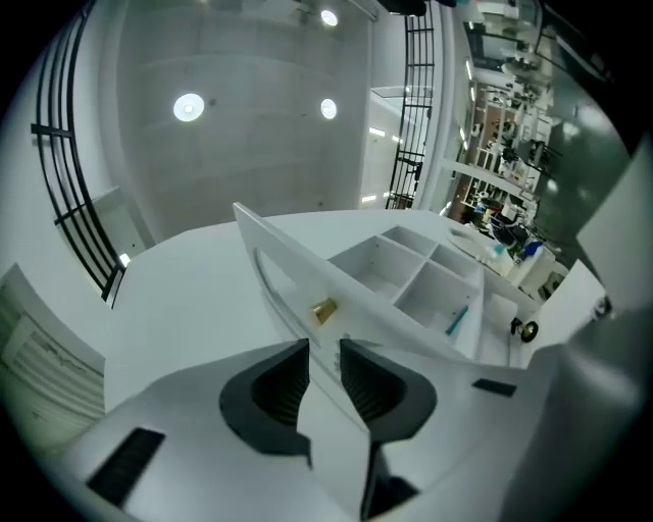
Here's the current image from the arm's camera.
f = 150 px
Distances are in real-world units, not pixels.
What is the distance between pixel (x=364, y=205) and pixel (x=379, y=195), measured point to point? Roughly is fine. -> 28 inches
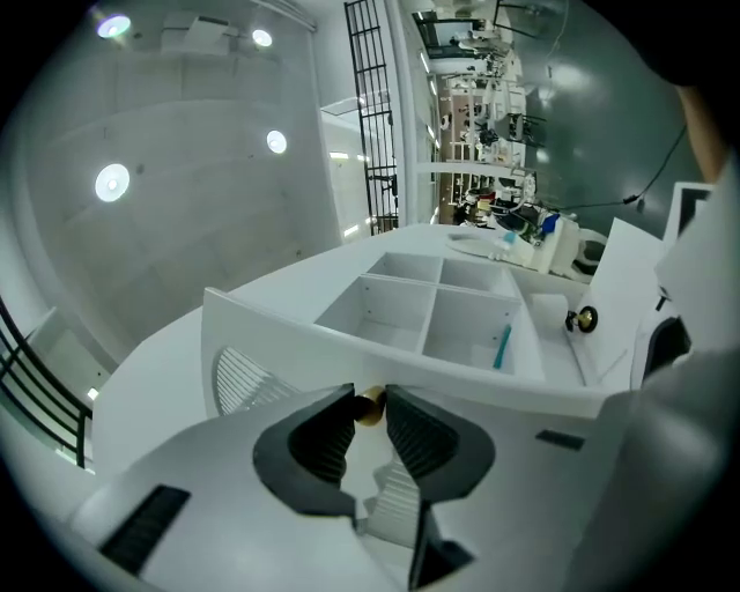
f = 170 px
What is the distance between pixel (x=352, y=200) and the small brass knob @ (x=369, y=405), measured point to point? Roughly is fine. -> 240 inches
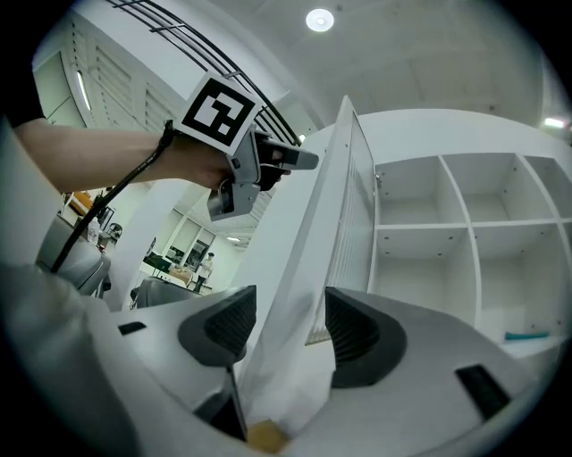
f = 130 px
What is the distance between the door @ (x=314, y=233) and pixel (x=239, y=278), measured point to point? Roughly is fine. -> 47 inches
